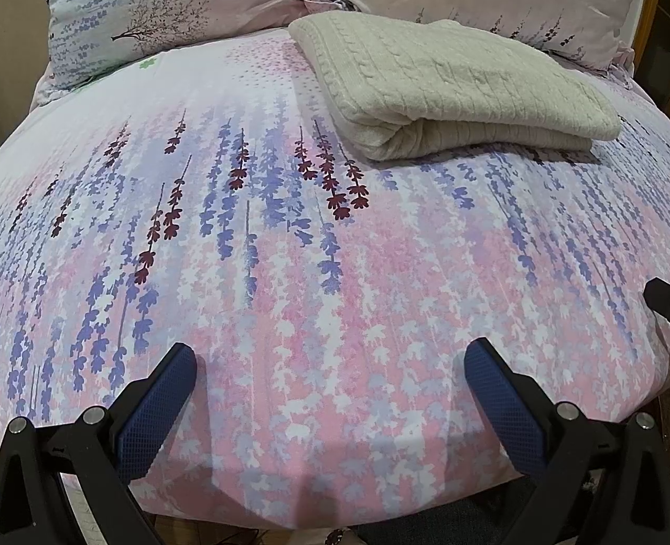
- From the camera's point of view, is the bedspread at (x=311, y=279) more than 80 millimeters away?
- Yes.
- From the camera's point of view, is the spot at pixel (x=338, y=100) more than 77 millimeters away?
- Yes.
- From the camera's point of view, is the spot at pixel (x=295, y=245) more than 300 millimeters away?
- No.
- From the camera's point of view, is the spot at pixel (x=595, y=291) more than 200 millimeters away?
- No.
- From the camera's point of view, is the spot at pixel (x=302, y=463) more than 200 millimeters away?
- No.
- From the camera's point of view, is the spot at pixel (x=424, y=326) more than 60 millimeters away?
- Yes.
